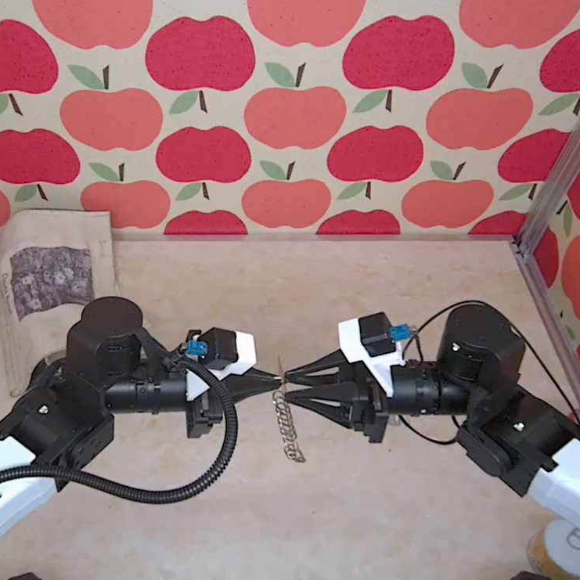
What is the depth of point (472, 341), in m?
0.523
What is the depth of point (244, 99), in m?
1.049
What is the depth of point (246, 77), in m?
1.014
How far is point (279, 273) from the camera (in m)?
1.187
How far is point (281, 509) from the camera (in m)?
0.870
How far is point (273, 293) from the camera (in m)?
1.153
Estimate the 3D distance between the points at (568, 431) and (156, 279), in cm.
80.8
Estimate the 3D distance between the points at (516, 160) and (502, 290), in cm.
25.6
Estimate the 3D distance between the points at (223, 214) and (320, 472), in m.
0.581
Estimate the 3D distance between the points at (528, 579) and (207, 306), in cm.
67.3
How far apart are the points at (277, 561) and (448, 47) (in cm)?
87.1
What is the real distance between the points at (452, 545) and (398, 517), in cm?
8.1
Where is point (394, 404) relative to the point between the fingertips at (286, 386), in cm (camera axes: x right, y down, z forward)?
10.7, 1.2, -3.7
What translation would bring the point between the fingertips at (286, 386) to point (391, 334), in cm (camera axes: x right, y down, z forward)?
8.8, -6.3, -9.1
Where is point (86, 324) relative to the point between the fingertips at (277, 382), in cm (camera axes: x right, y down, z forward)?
-18.4, -7.0, -10.9
